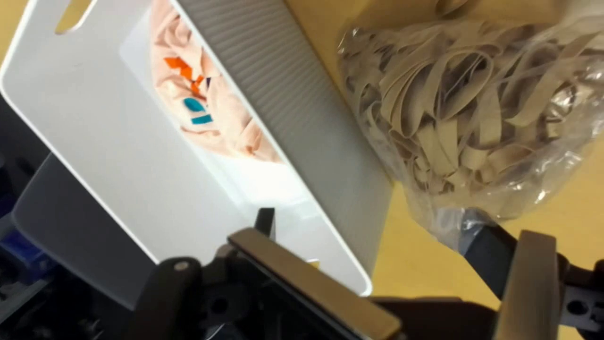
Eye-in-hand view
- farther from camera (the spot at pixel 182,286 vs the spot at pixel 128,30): spot at pixel 128,30
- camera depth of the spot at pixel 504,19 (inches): 12.0
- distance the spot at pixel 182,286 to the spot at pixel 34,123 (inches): 16.7
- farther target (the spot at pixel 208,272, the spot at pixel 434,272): spot at pixel 434,272
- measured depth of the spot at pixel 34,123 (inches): 15.9
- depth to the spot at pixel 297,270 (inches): 3.8
